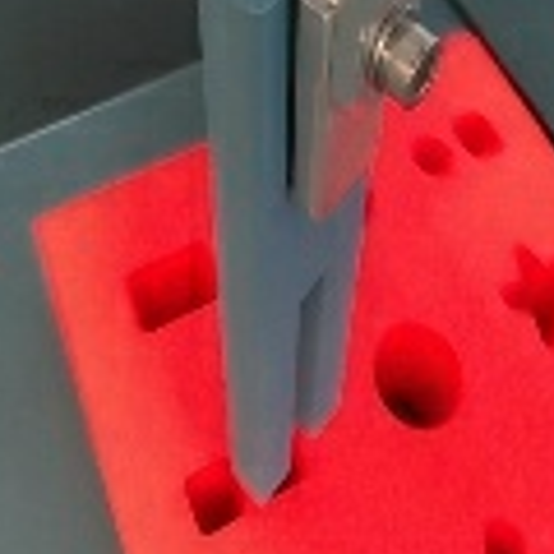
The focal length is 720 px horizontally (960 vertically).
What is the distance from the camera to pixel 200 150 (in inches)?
12.82

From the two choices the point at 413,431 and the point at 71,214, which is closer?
the point at 413,431

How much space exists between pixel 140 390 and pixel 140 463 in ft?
0.07

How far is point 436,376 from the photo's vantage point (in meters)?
0.30

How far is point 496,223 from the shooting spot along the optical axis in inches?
12.55

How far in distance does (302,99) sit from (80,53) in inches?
11.47

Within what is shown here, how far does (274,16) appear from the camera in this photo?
11.3 cm

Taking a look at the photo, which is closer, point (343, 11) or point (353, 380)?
point (343, 11)

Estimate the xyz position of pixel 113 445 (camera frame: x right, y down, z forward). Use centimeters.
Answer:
(-6.0, 4.7, 26.3)

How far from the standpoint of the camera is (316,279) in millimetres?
175

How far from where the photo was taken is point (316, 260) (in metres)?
0.17

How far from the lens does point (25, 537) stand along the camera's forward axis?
296 mm

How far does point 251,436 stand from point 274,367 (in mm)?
24

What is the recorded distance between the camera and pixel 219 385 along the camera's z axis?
27.6 cm

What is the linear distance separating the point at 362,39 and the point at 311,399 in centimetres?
11.4

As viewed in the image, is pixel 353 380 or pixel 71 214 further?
pixel 71 214

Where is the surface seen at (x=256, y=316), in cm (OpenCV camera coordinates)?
(-0.5, 0.7, 16.3)

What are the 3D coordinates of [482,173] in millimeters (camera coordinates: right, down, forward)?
(93, -36, 331)

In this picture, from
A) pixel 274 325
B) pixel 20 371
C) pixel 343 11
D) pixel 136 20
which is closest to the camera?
pixel 343 11

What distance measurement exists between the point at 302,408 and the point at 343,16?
12.3 cm

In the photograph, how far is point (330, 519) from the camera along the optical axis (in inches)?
10.10

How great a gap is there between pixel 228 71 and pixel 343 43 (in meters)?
0.02

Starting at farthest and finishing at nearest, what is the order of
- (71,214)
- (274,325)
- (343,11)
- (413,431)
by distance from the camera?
(71,214)
(413,431)
(274,325)
(343,11)
